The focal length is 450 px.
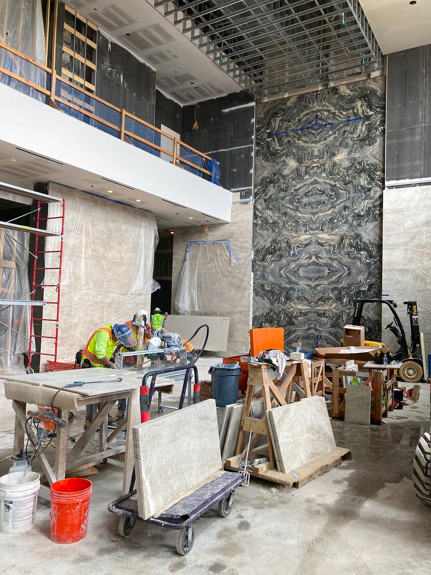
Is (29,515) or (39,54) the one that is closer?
(29,515)

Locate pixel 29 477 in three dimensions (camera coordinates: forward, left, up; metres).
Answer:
(2.91, 1.21, -1.24)

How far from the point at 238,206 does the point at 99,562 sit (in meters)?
10.9

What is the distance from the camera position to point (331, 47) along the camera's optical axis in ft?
36.7

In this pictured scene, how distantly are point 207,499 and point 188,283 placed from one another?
34.4 ft

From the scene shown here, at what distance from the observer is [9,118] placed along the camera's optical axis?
22.2 feet

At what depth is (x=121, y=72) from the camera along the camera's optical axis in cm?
1066

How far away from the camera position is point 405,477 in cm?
385

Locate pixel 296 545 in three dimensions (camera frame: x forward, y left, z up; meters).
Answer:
(2.65, -0.48, -1.53)

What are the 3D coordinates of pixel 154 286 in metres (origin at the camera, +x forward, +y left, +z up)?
(11.52, 1.57, 0.03)

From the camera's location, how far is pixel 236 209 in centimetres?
1256

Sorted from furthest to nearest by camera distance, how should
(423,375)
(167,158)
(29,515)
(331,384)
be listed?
(167,158)
(423,375)
(331,384)
(29,515)

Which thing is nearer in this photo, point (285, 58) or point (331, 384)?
point (331, 384)

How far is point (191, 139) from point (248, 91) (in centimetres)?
233

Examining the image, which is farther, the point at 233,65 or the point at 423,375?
the point at 233,65

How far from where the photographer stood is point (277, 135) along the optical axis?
40.6 feet

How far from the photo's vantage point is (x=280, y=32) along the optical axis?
9.38 metres

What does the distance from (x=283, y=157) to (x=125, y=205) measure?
4584 millimetres

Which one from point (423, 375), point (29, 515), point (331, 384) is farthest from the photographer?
point (423, 375)

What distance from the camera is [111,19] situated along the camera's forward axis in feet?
32.0

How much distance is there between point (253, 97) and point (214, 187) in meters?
3.07

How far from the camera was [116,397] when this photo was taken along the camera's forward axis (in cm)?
330

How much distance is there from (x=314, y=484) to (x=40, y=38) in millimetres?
8800
